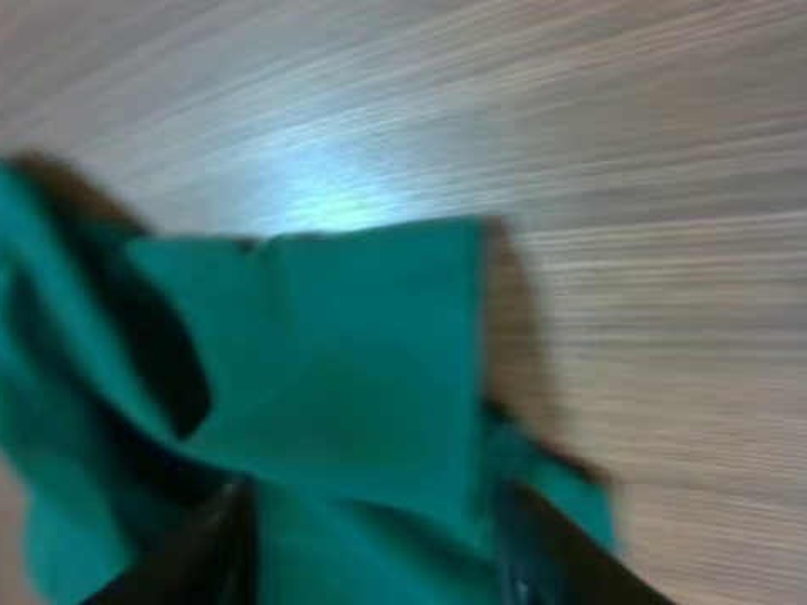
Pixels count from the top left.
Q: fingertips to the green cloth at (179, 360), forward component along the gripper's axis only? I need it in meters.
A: 0.190 meters
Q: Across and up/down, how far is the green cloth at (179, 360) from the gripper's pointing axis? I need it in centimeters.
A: 11.8 centimeters to the left, 8.5 centimeters down
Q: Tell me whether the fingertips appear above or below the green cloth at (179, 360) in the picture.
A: below
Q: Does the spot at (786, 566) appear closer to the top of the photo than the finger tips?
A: no
